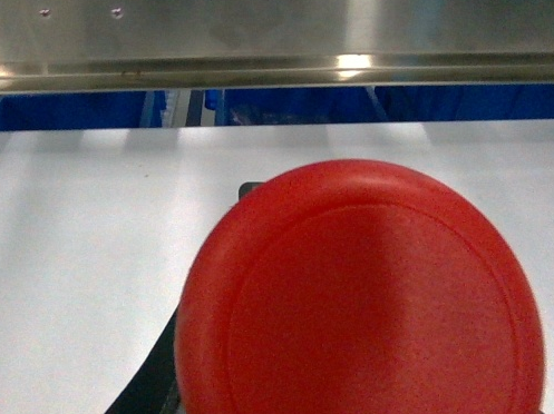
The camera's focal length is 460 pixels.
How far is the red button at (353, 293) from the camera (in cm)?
6.3
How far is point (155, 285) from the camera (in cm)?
36.2
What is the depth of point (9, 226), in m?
0.403
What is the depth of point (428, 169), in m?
0.456
